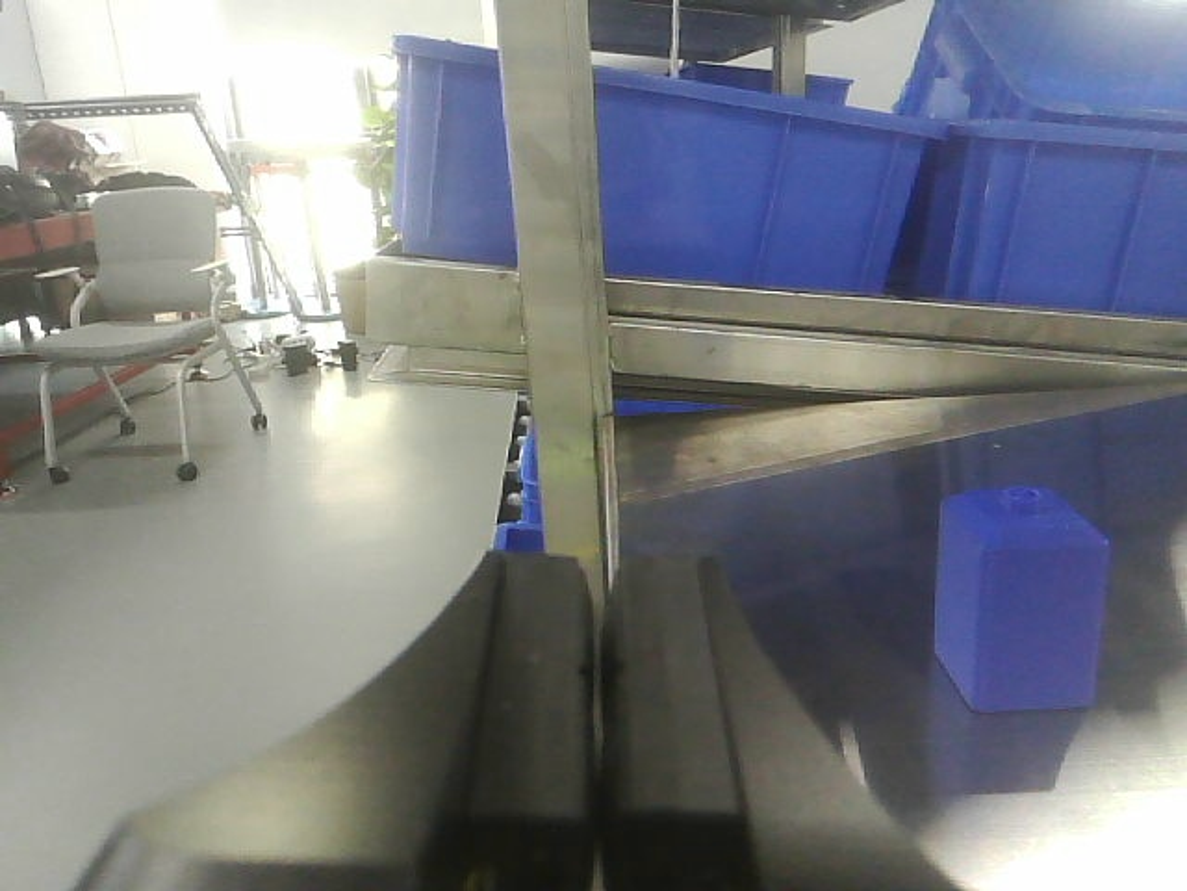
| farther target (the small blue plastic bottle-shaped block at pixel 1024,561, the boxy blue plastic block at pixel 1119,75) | boxy blue plastic block |
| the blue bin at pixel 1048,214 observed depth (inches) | 29.6 |
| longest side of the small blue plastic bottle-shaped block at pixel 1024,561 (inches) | 3.2 |
